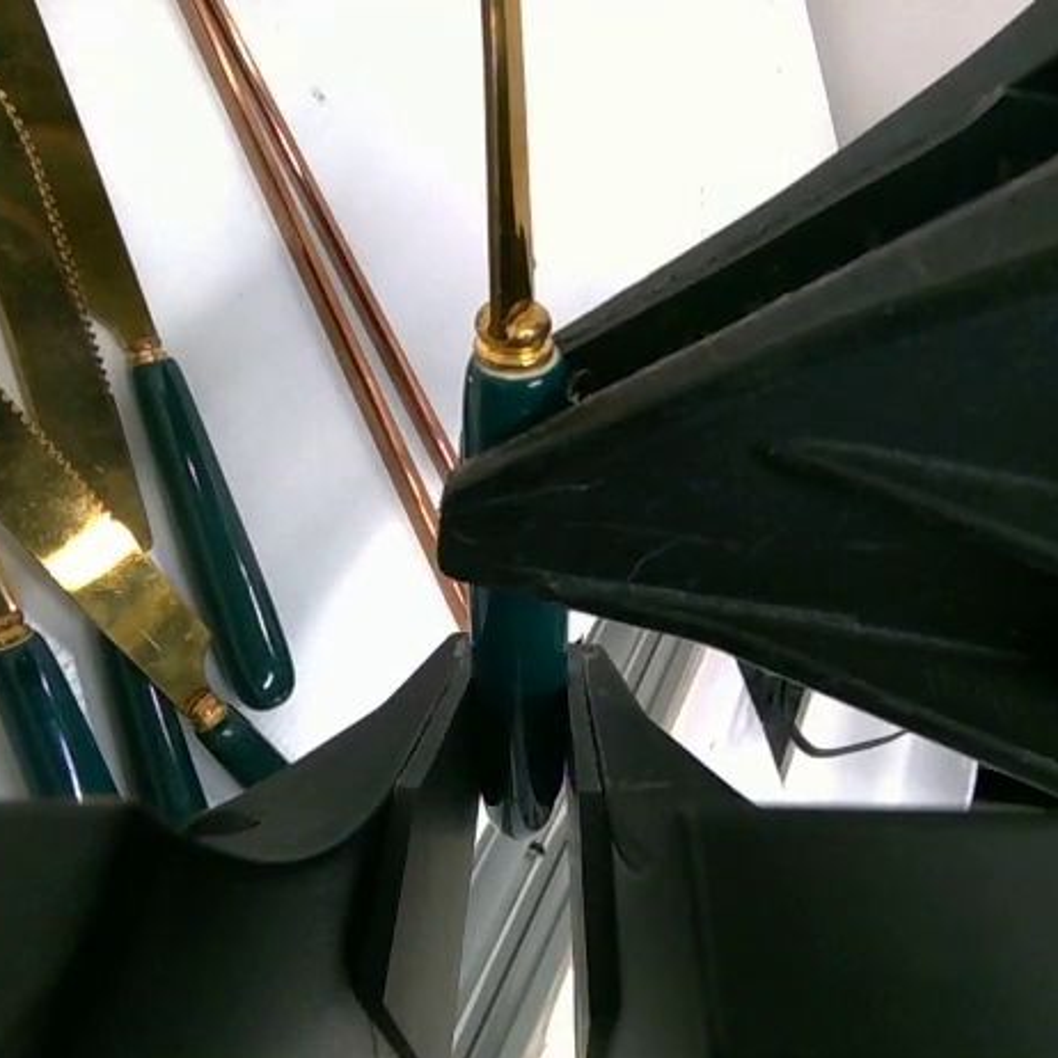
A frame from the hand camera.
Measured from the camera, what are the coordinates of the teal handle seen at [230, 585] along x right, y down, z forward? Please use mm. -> [-72, 6, 199]
